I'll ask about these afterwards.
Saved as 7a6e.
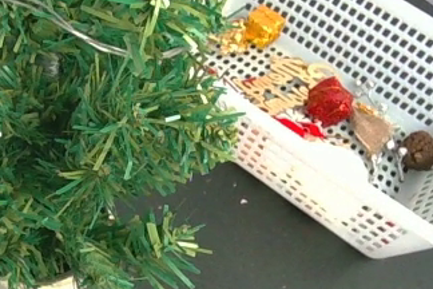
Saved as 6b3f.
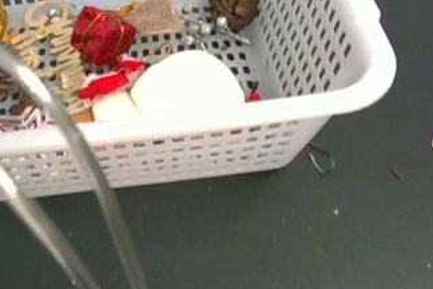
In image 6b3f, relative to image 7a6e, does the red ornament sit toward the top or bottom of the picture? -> Top.
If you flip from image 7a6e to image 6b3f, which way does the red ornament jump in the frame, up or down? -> Up.
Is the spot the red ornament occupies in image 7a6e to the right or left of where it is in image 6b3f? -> Right.
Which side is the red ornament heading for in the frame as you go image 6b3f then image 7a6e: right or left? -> Right.
